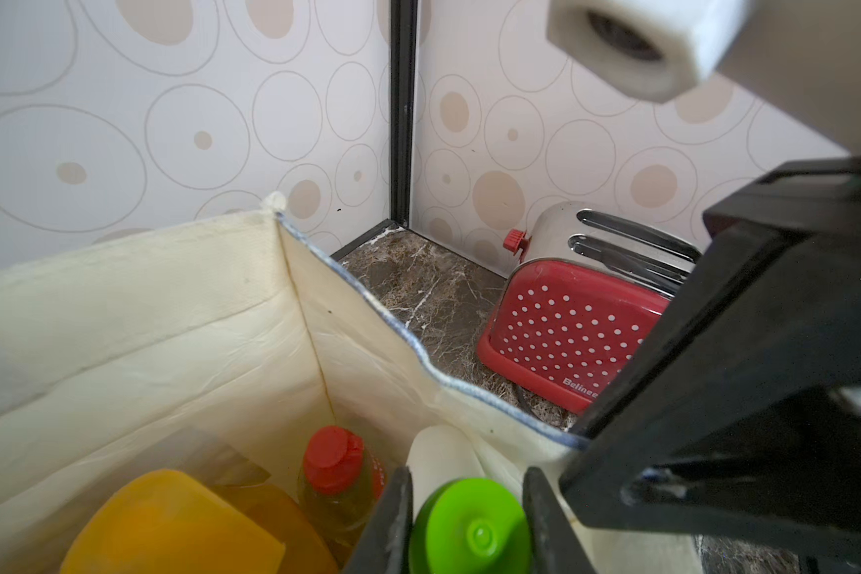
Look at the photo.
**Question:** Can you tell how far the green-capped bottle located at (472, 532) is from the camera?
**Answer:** Along the camera's viewing axis, the green-capped bottle located at (472, 532) is 2.6 inches out.

